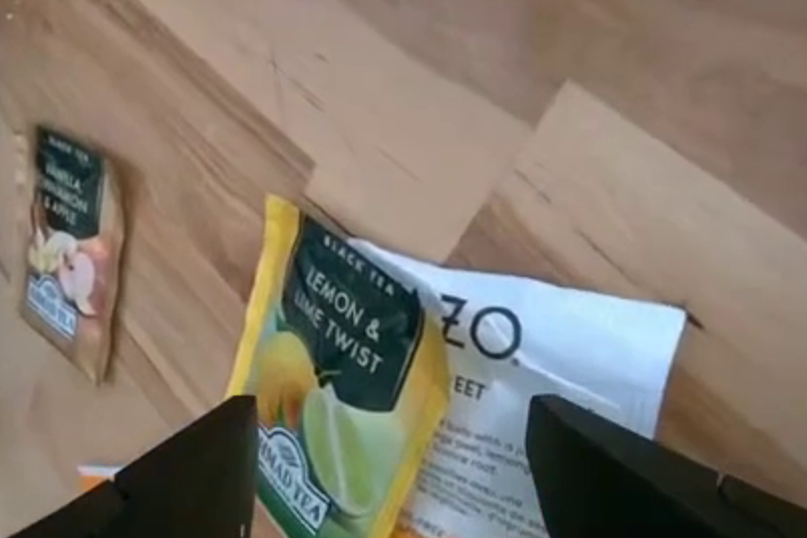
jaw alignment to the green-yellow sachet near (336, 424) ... 0.013 m left, 0.020 m down
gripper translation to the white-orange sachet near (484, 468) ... 0.017 m right, 0.018 m down, 0.013 m forward
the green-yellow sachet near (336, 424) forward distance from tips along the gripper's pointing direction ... 0.033 m
